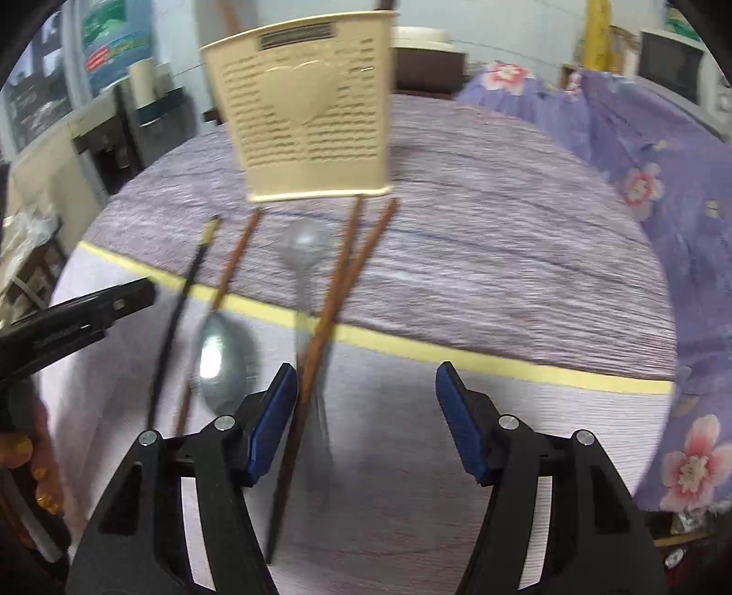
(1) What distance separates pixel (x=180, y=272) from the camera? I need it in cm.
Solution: Pixel (x=180, y=272) sits about 18.4 cm away.
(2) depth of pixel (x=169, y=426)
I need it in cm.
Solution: Pixel (x=169, y=426) sits about 11.2 cm away.
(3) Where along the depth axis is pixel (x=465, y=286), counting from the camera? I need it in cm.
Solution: Somewhere near 16.3 cm.
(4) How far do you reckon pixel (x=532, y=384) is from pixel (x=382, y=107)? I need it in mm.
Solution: About 200 mm apart.
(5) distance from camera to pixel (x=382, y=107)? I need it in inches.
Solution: About 6.6 in from the camera.
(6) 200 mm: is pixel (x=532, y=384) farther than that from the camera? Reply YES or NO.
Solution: NO
